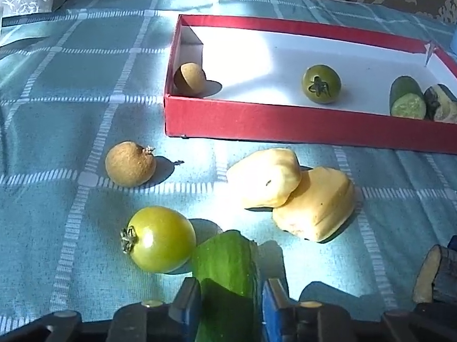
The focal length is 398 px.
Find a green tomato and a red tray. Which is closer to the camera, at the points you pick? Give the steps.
Green tomato: pixel (321, 83), depth ≈ 31.7 cm
Red tray: pixel (332, 129), depth ≈ 28.6 cm
Compare the depths: 28.6 < 31.7
Closer: red tray
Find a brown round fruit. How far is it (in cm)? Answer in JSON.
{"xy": [130, 164], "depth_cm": 23.4}
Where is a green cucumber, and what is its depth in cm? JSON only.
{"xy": [228, 294], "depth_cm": 13.9}
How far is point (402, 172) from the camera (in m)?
0.29
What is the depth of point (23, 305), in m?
0.18
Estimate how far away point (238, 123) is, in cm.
27.9
